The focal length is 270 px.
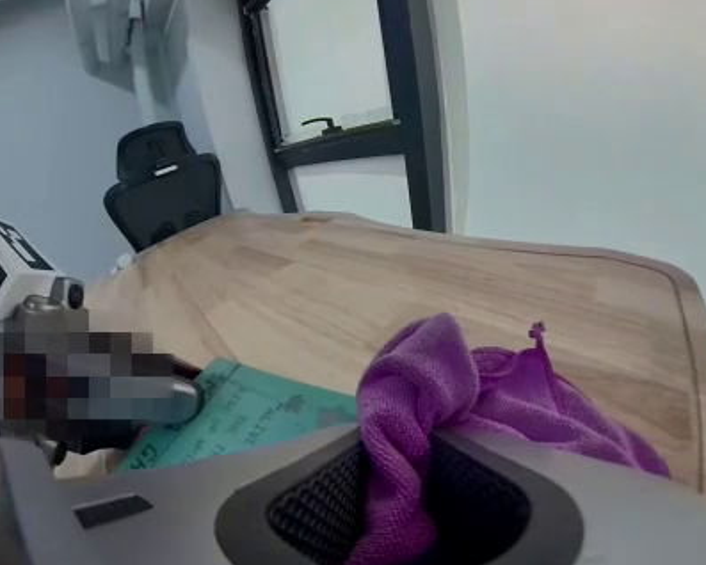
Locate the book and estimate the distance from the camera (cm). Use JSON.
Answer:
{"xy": [228, 414], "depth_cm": 14.9}

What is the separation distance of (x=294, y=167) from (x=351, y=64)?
1.975ft

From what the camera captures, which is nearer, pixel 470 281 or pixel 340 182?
pixel 470 281

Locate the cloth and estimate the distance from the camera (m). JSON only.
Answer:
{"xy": [422, 427], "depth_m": 0.087}

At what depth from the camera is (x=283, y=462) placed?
0.070 metres

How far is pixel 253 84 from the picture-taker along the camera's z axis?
1.143 meters

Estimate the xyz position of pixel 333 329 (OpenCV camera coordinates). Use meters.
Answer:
(-0.019, 0.044, 0.254)

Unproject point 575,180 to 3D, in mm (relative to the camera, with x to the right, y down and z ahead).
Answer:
(509, -250, 477)

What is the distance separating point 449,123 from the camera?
67.2 centimetres

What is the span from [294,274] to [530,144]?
62.0 cm

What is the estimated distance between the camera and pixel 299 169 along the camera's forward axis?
4.213ft

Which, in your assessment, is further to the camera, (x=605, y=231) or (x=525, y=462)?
(x=605, y=231)

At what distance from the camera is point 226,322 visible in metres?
0.316

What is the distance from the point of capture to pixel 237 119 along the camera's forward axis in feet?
3.858

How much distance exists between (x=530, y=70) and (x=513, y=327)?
640mm

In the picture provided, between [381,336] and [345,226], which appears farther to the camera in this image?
[345,226]

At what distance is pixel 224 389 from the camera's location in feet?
0.548

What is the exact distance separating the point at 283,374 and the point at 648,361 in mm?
286

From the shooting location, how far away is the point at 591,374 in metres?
0.133
